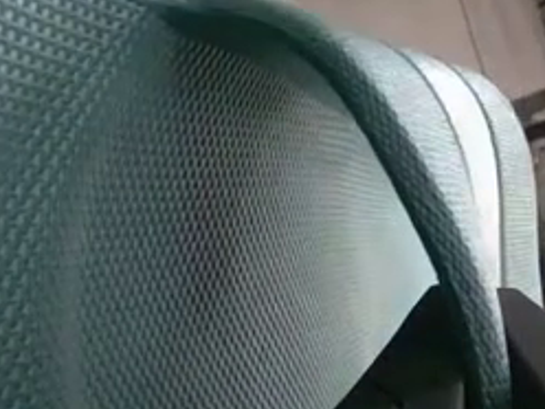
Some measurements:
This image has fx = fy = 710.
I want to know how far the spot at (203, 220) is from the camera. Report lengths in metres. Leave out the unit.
0.120
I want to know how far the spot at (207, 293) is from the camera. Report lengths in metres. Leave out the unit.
0.122
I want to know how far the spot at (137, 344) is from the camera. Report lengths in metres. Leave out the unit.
0.117
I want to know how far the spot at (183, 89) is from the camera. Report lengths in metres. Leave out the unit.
0.115
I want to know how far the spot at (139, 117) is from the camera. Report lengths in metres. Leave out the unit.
0.114
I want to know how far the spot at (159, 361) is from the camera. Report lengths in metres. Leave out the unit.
0.118
